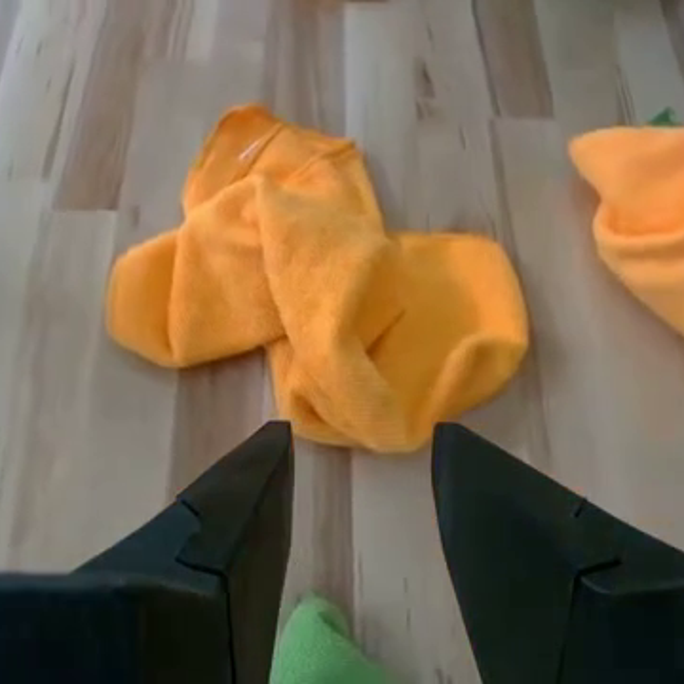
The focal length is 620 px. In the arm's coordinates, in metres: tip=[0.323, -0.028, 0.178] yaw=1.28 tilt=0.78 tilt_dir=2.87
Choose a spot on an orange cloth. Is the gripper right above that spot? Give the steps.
Orange cloth: pixel (320, 304)
Spot straight below the gripper: (344, 564)
Gap right in the image ≈ -0.010 m
Gap up in the image ≈ 0.104 m
Image right, in the arm's axes = (cos(yaw), sin(yaw)) = (cos(1.28), sin(1.28)) = (0.287, 0.958)
Image up, in the arm's axes = (-sin(yaw), cos(yaw)) = (-0.958, 0.287)
Move = gap right × image right + gap up × image up = -0.010 × (0.287, 0.958) + 0.104 × (-0.958, 0.287) = (-0.103, 0.020) m
Target = tip + move = (0.323, -0.028) + (-0.103, 0.020) = (0.220, -0.008) m
Length of the move = √((-0.103)² + 0.020²) = 0.105 m
Lined up (within 0.02 m)? 0.105 ≥ 0.02, so no
